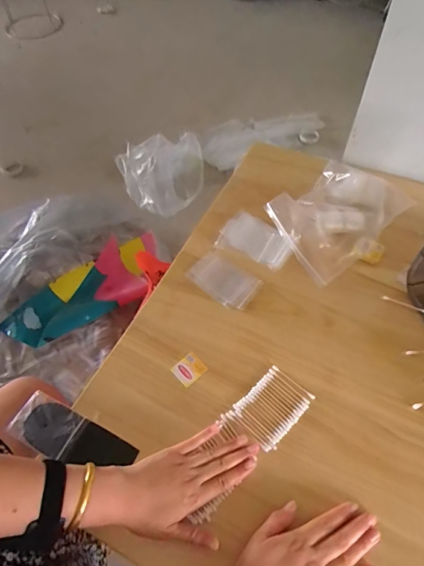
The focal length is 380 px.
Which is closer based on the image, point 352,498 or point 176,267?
point 352,498

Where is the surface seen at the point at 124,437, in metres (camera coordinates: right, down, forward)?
(-0.119, 0.211, 0.519)

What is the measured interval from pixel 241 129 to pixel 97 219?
3.102 feet

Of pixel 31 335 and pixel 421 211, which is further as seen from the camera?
pixel 31 335

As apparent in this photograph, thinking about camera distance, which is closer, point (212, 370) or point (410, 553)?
point (410, 553)

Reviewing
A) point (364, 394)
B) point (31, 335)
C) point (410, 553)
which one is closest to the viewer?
point (410, 553)

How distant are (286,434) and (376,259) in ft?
1.091

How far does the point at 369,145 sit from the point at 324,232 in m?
0.239

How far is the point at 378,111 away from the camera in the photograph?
2.342 ft

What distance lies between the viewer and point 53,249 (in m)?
1.063

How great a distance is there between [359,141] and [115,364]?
62.7 centimetres

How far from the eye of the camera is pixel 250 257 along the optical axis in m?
0.664

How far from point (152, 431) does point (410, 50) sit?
0.723 m

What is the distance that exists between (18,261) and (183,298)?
62.7 centimetres

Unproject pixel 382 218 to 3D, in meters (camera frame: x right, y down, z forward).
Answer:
(0.303, -0.115, 0.676)

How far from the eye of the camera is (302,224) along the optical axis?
0.669 m

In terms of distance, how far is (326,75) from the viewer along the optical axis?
2.274m

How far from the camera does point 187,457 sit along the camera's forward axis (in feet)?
1.559

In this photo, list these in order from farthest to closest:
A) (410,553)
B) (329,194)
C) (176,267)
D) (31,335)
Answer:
(31,335) → (329,194) → (176,267) → (410,553)

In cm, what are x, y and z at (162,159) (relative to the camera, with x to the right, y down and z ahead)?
(-18.2, -45.6, 141.0)

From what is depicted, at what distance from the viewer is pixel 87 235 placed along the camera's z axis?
113.7cm

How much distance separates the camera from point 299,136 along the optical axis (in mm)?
1729

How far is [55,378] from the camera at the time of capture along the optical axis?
1008 mm
